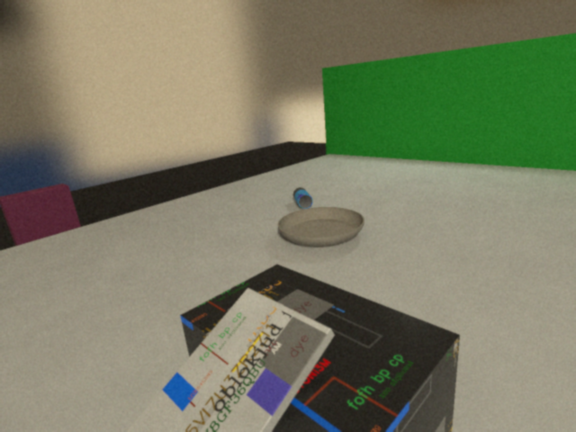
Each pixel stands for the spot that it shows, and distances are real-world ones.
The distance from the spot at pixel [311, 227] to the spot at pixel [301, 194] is 10.7 cm.
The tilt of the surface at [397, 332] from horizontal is 0°.
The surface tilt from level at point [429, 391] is 90°.
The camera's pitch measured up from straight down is 71°.
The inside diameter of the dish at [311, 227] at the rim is 11.6 cm.
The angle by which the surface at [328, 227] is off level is 0°.
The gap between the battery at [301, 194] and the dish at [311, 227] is 6.1 cm.
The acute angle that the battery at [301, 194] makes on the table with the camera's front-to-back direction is 8°.
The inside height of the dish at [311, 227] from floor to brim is 1.6 cm.
